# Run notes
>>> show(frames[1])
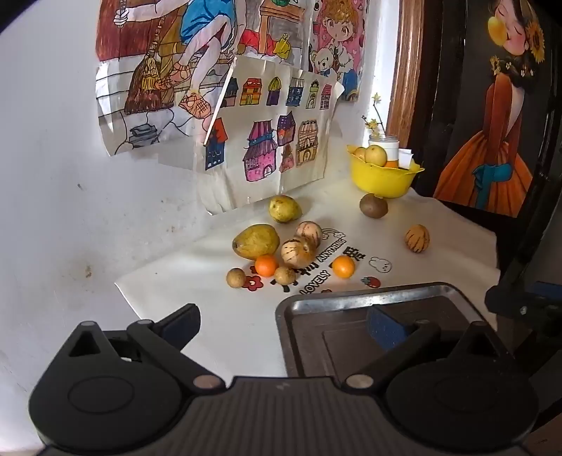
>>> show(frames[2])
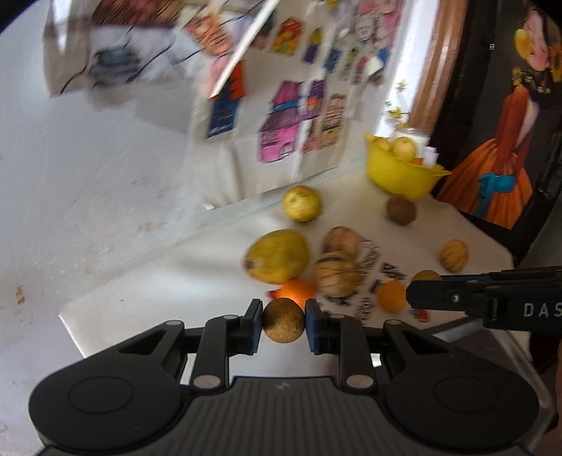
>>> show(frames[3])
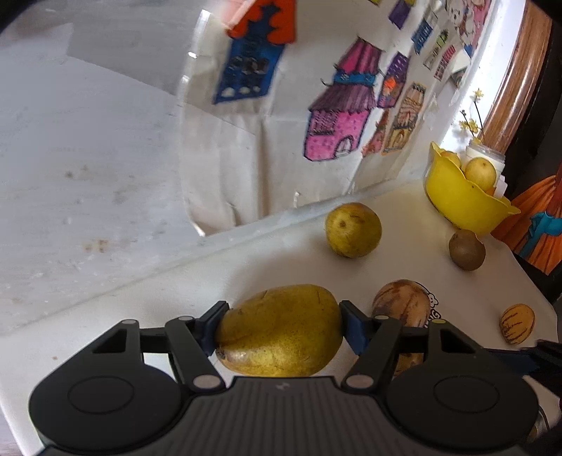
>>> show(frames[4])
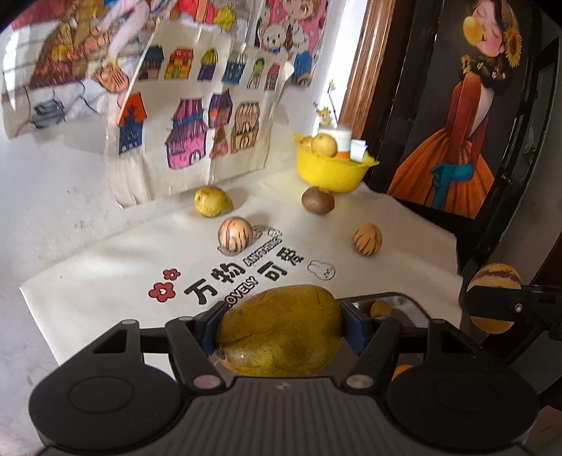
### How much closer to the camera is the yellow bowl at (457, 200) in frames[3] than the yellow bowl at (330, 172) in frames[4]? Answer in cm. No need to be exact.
19cm.

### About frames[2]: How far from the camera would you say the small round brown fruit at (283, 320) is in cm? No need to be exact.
14cm.

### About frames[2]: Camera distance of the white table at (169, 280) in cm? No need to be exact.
23cm.

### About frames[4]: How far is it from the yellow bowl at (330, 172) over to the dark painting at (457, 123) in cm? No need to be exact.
71cm.

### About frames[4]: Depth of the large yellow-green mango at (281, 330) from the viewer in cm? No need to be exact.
11cm.

